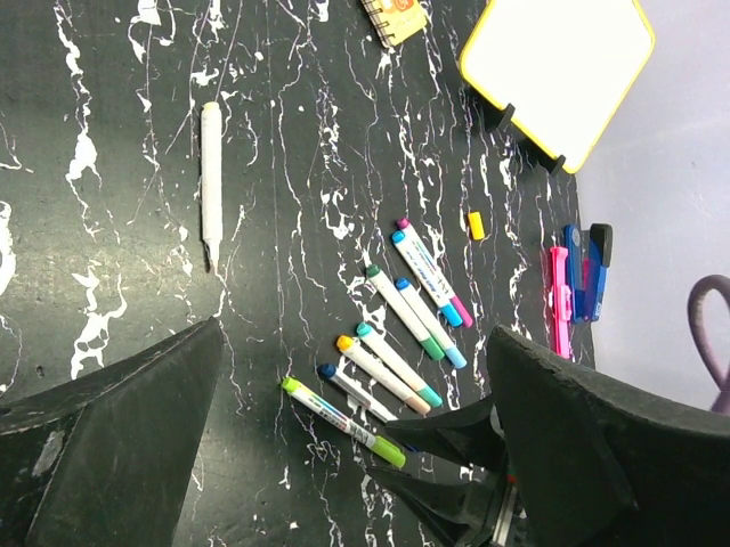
Taking depth into account, the spot at pixel (149, 258) and the spot at pixel (75, 282) are 4.2 cm apart.
Of the spot at pixel (551, 474) and the spot at pixel (372, 290), nearest the camera position is the spot at pixel (551, 474).
Judging by eye, the spot at pixel (75, 282) is 24.0 cm from the camera.
